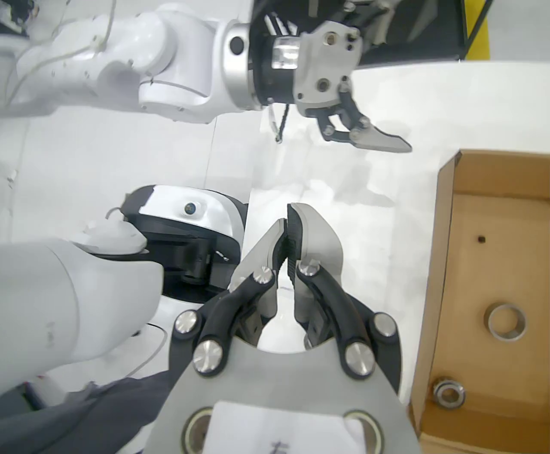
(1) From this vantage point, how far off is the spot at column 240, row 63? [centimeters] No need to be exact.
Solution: 17 cm
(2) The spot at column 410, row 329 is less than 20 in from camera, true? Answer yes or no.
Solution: yes
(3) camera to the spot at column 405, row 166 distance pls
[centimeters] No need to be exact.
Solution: 29 cm
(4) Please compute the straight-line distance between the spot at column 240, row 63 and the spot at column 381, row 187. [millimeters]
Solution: 245 mm
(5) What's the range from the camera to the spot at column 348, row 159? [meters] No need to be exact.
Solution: 0.32 m
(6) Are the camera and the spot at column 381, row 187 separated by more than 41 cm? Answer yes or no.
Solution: no
